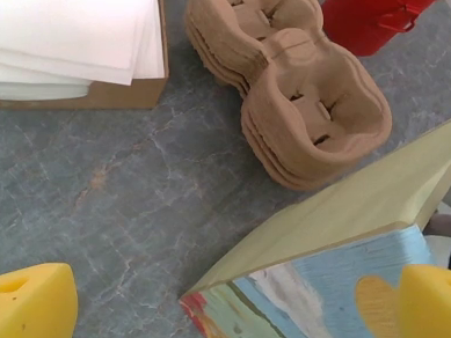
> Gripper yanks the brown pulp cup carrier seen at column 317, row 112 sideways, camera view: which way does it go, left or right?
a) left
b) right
a
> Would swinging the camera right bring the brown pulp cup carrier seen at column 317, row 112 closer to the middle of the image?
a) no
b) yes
b
